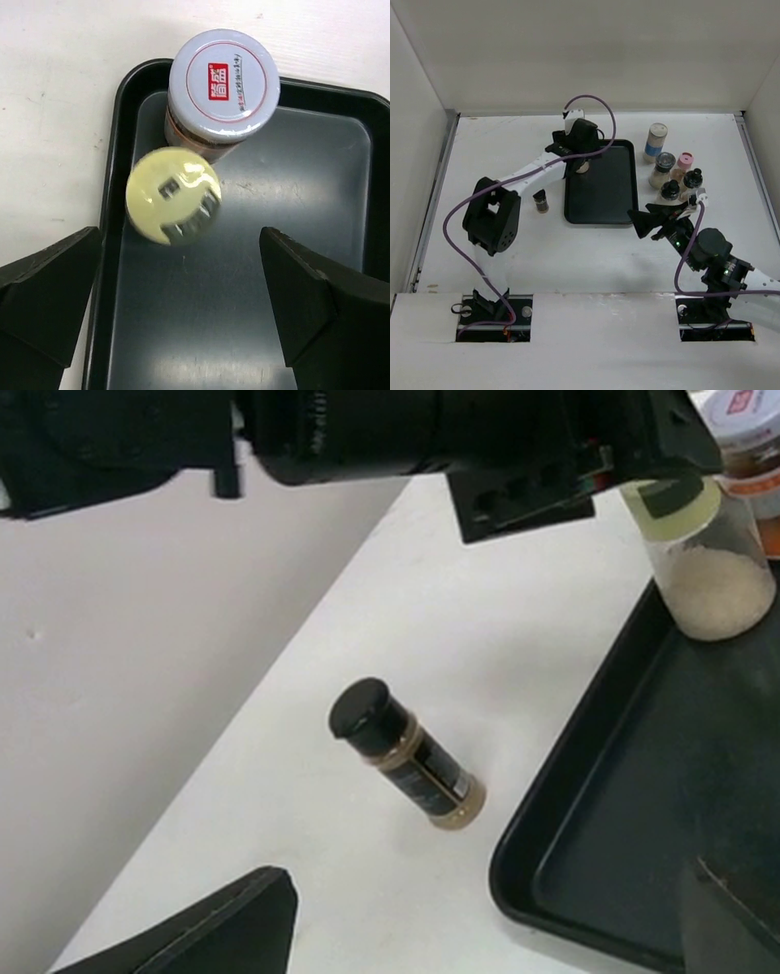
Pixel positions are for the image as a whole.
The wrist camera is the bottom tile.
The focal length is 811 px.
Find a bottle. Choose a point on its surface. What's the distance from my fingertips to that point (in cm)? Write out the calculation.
Where the fingertips would meet: pixel (482, 880), depth ≈ 14.9 cm
Bottle: pixel (709, 554), depth ≈ 43.7 cm
Forward = object depth - fingertip depth = 43.7 - 14.9 = 28.8 cm
Right of the fingertips ≈ 11.3 cm
Down from the fingertips ≈ -14.0 cm
Distance = √(forward² + right² + down²) = √(28.8² + 11.3² + (-14.0)²) = 34.0 cm
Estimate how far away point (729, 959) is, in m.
0.114
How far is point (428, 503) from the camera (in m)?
0.831
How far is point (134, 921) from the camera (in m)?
0.656
